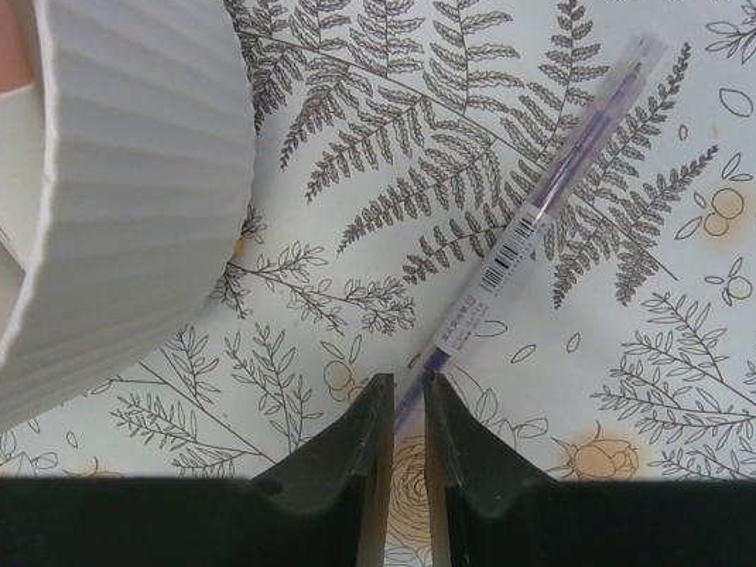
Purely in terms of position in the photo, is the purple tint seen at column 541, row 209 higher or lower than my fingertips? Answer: The purple tint seen at column 541, row 209 is higher in the photo.
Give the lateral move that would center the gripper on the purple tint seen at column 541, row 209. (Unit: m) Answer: Probably 0.036 m right.
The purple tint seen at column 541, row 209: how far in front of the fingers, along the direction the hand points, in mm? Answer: Something like 38 mm.
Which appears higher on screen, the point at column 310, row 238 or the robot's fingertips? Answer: The point at column 310, row 238 is higher in the 2D image.
